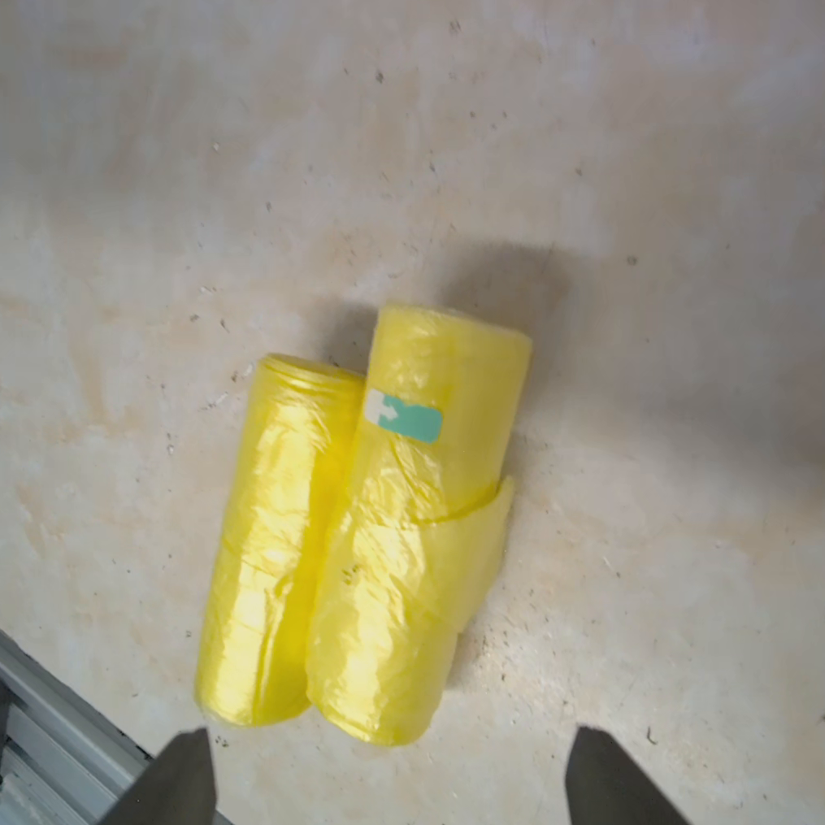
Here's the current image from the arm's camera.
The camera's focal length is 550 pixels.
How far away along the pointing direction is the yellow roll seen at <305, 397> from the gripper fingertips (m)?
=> 0.114 metres
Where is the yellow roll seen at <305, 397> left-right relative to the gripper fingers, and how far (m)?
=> 0.033 metres to the left
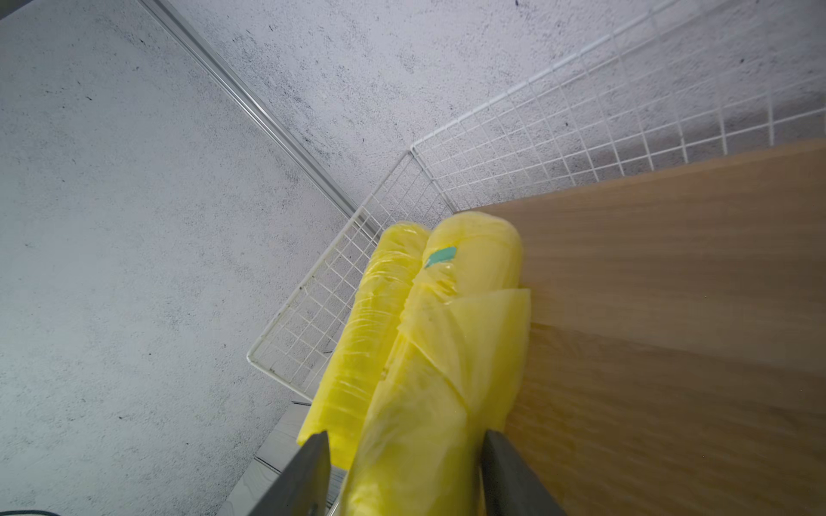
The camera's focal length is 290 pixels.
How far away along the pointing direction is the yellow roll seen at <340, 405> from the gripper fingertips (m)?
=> 0.029 metres
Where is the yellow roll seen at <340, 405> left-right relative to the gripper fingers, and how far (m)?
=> 0.031 metres to the left
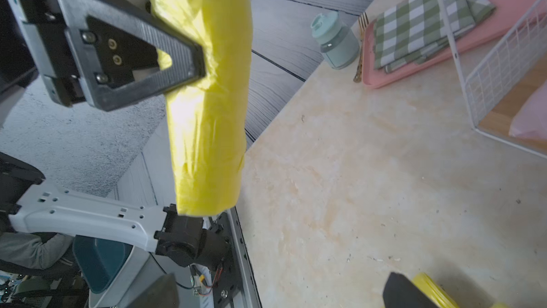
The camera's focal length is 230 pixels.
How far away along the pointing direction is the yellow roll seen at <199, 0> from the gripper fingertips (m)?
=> 0.061 metres
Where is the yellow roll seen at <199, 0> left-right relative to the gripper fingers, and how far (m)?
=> 0.040 metres to the left
